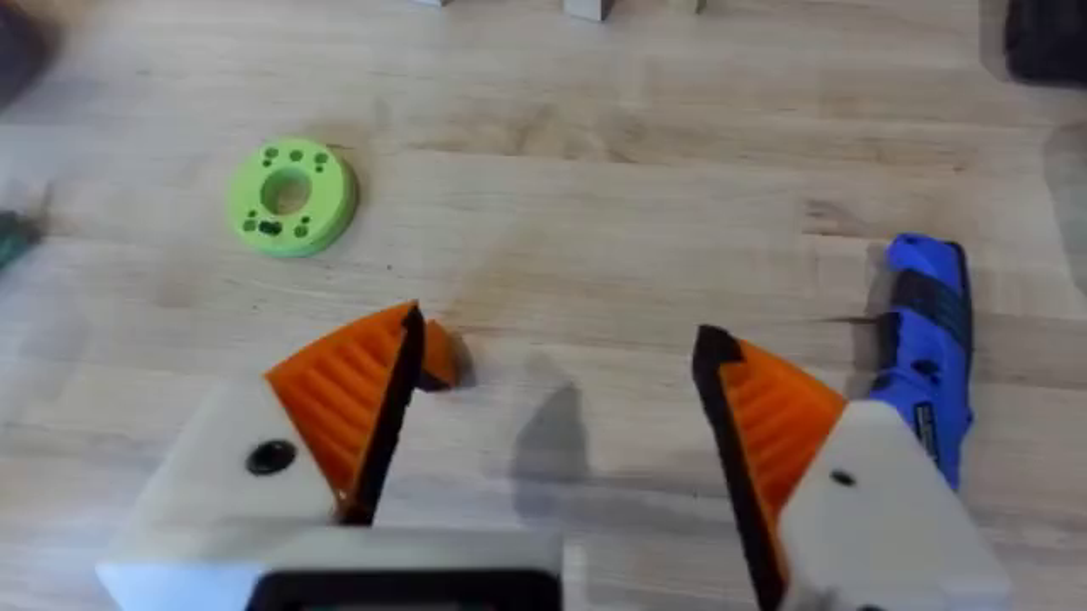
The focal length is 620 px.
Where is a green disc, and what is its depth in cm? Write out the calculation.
Location: (292, 187)
Edges: (230, 197), (354, 197)
Apparent span = 354 - 230 = 124 px
Real span ≈ 9.0 cm
Distance = focal length * real span / apparent span = 620 * 9.0 / 124 = 45.0 cm
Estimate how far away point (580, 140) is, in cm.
45.7
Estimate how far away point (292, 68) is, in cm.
49.4
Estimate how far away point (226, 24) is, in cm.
51.1
